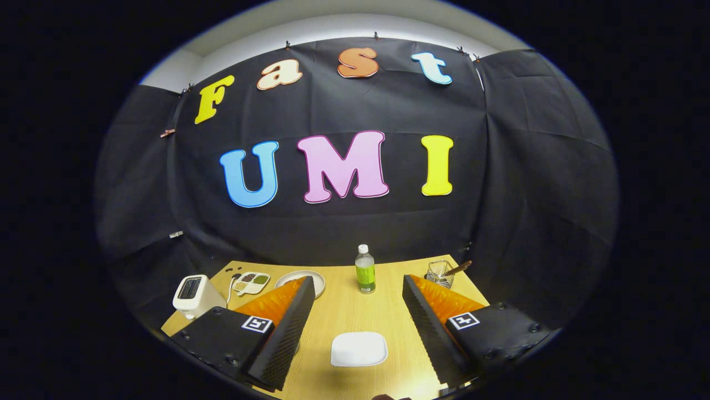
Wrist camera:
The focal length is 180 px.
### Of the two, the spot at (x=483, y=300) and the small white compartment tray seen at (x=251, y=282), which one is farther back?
the small white compartment tray seen at (x=251, y=282)

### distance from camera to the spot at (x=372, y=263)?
55.5 centimetres

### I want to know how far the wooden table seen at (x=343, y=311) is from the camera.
50.2 centimetres

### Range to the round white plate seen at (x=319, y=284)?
64.8 centimetres

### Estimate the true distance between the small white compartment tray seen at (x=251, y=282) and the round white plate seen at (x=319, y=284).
31.9 centimetres

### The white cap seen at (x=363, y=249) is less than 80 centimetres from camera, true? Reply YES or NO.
YES

